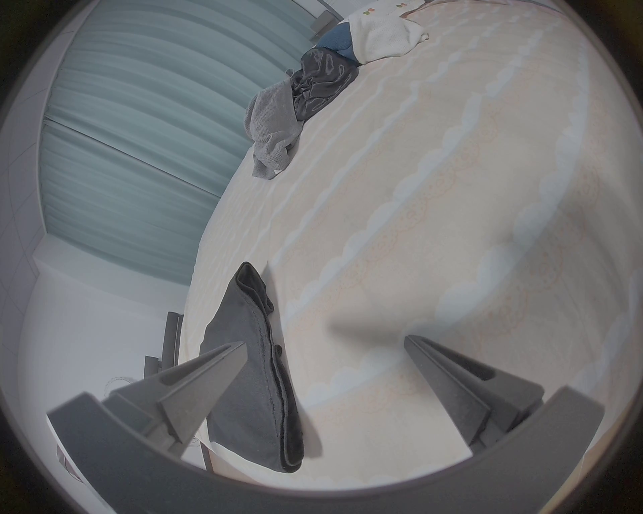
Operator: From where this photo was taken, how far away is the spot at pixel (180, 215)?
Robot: 142.1 cm
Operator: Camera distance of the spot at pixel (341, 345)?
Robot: 11.2 cm
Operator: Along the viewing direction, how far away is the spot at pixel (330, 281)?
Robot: 13.8 cm
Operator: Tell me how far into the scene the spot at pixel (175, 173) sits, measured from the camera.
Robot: 113.6 cm
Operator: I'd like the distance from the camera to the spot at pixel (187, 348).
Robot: 55.8 cm
